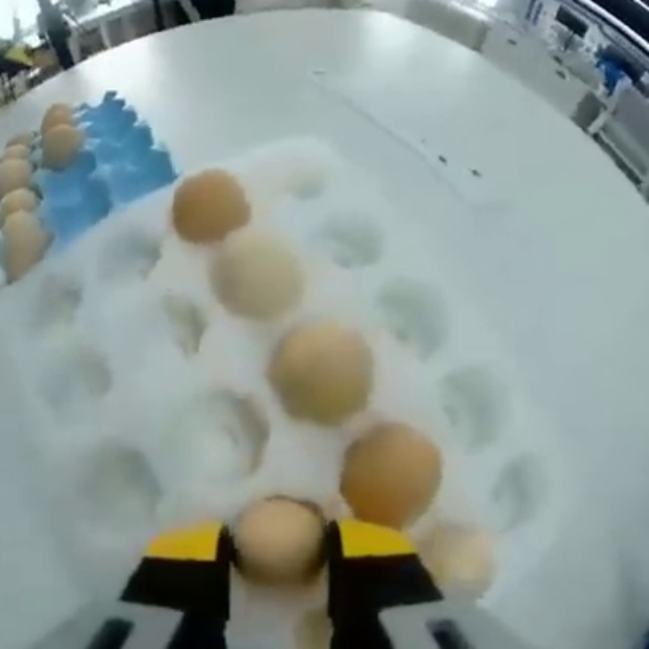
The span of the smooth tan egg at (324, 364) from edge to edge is 4 cm.
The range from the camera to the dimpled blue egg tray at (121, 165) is 19 cm.
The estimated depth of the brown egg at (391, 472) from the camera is 11 cm.
